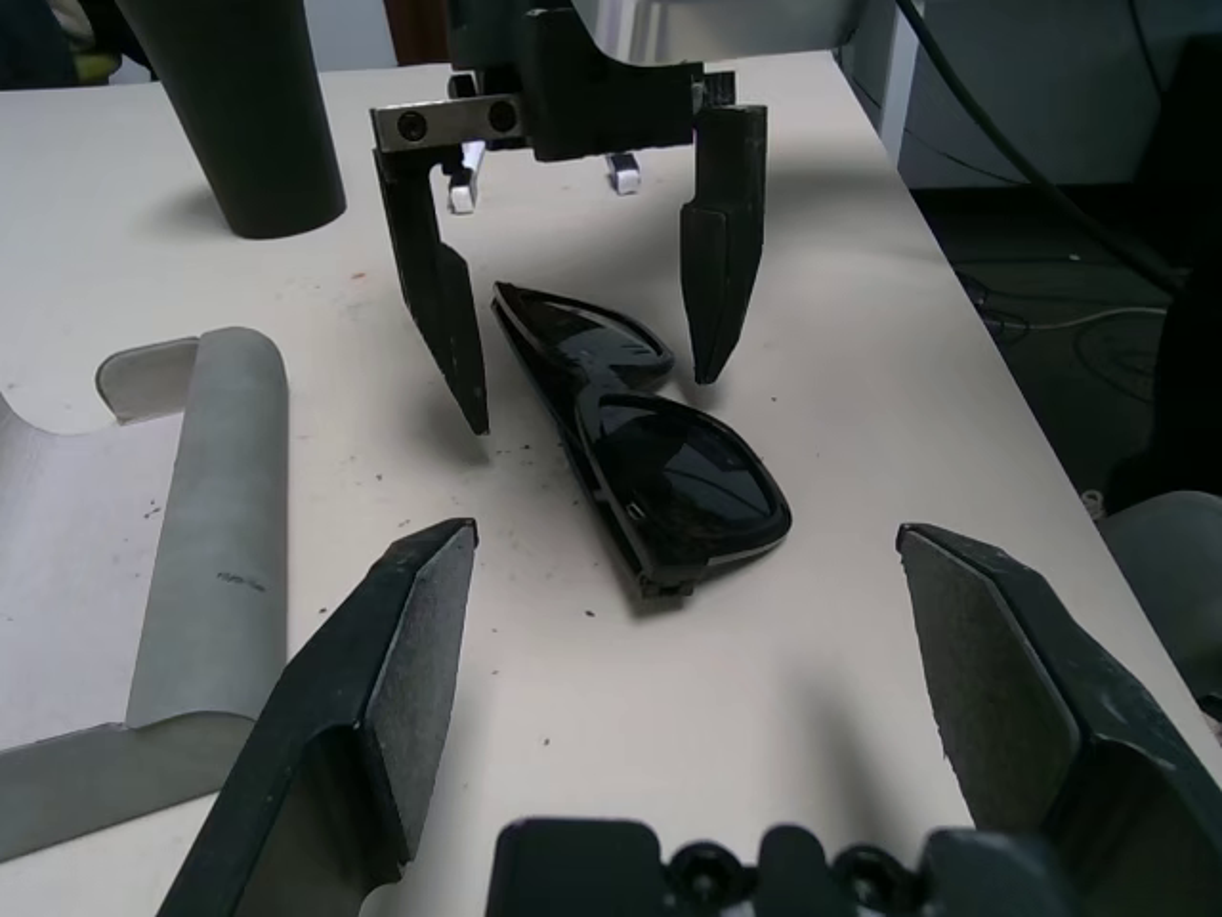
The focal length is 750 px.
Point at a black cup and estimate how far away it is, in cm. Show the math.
Position in the image: (231, 58)
Edges: (182, 123), (320, 92)
Apparent span = √((320 - 182)² + (123 - 92)²) = 141 px
Real span ≈ 6.2 cm
Distance = focal length × real span / apparent span = 750 × 6.2 / 141 = 33.0 cm
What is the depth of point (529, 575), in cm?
18.3
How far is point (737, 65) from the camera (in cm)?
54.8
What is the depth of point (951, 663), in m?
0.099
